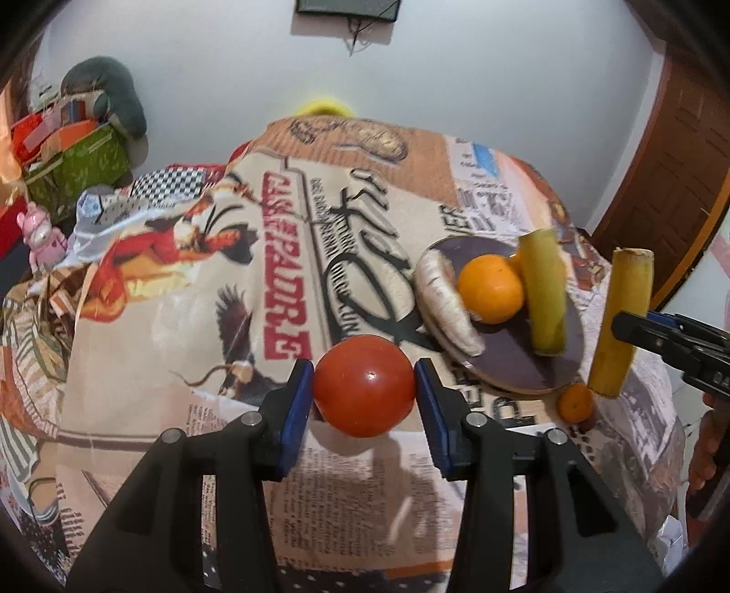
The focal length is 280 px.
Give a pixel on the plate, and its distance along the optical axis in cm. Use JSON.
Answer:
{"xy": [507, 360], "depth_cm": 21.4}

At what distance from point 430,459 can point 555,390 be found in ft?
0.392

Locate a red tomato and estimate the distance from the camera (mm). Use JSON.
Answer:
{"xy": [365, 403], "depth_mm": 103}

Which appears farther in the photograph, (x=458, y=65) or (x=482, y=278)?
(x=458, y=65)

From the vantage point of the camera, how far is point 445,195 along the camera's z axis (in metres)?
0.424

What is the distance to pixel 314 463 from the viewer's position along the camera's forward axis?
0.459 feet

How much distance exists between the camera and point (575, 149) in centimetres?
123.6

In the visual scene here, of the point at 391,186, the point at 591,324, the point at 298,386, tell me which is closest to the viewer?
the point at 298,386

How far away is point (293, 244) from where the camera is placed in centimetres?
25.5

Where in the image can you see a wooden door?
[675,151]

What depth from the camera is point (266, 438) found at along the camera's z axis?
0.071 meters

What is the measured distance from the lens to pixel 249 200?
0.274 m

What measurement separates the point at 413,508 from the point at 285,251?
224 millimetres

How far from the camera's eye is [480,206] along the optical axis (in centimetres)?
43.1

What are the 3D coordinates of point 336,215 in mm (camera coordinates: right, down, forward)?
(-32, -87, 302)

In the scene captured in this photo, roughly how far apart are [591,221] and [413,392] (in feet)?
8.188

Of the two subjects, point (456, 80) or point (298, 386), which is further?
point (456, 80)

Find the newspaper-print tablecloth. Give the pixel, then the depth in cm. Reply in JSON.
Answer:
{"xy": [191, 292], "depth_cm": 18.0}

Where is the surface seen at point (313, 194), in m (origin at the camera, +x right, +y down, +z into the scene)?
(-0.064, -0.123, 0.328)

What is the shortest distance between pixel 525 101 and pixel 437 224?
4.434ft

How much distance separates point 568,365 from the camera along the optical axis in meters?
0.206
